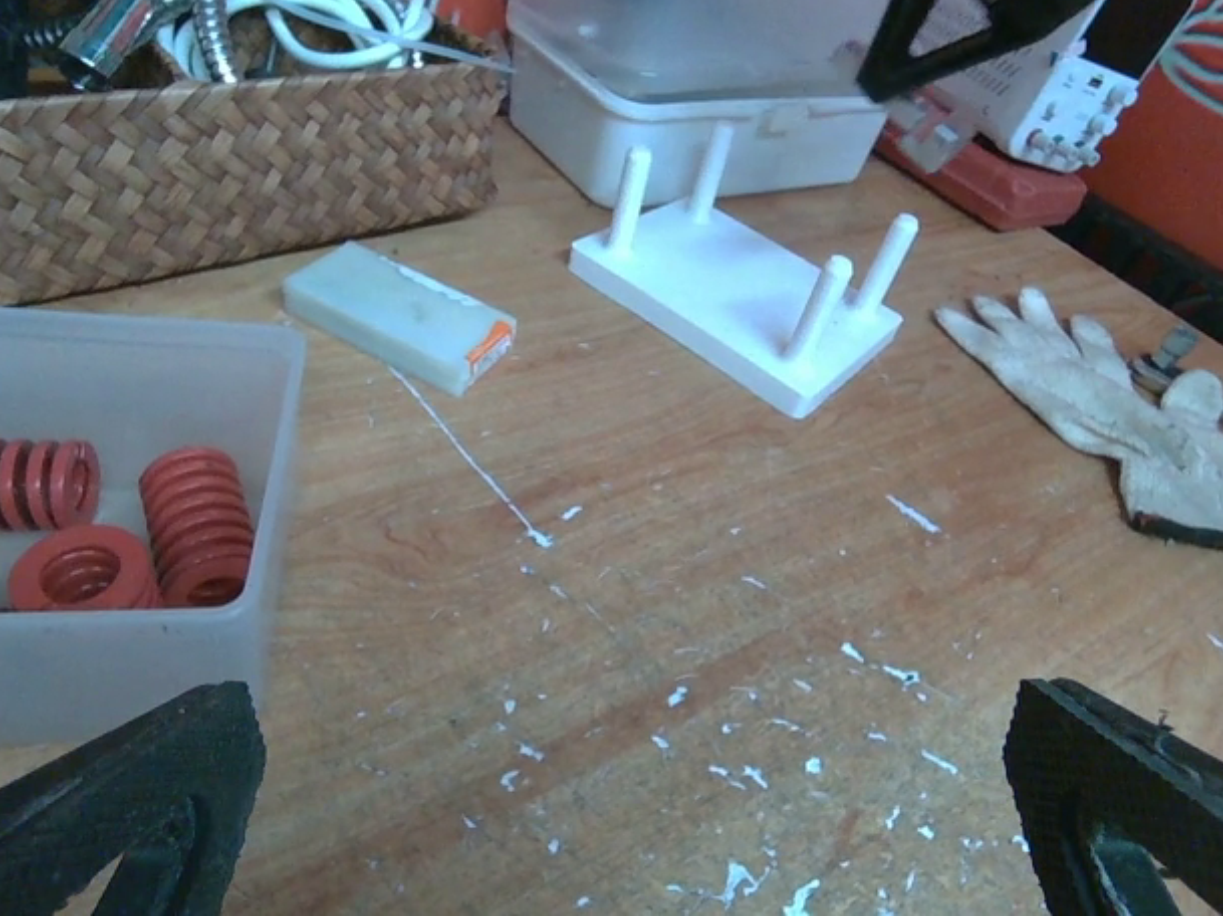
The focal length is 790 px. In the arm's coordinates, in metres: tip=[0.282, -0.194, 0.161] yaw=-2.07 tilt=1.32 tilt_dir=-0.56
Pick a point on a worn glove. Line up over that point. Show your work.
Worn glove: at (1181, 465)
Where the gripper would land: below the image
Error right in the image ≈ 0.328 m
Error up in the image ≈ 0.260 m
Image right, in the arm's axes = (cos(yaw), sin(yaw)) = (cos(-2.07), sin(-2.07)) = (-0.479, -0.878)
Image up, in the arm's axes = (-sin(yaw), cos(yaw)) = (0.878, -0.479)
Move = error right · image right + error up · image up = 0.328 · (-0.479, -0.878) + 0.260 · (0.878, -0.479) = (0.071, -0.413) m
New position = tip + move = (0.282, -0.194) + (0.071, -0.413) = (0.353, -0.607) m
Length of the move = √(0.071² + (-0.413)²) = 0.419 m
Lined up before the move (within 0.02 m)? 0.419 ≥ 0.02, so no
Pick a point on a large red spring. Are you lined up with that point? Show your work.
Large red spring: at (31, 485)
Where the gripper would land: below the image
Error right in the image ≈ -0.163 m
Error up in the image ≈ 0.119 m
Image right, in the arm's axes = (cos(yaw), sin(yaw)) = (cos(-2.07), sin(-2.07)) = (-0.479, -0.878)
Image up, in the arm's axes = (-sin(yaw), cos(yaw)) = (0.878, -0.479)
Move = error right · image right + error up · image up = -0.163 · (-0.479, -0.878) + 0.119 · (0.878, -0.479) = (0.183, 0.086) m
New position = tip + move = (0.282, -0.194) + (0.183, 0.086) = (0.465, -0.108) m
Length of the move = √(0.183² + 0.086²) = 0.202 m
Lined up (within 0.02 m)? 0.202 ≥ 0.02, so no
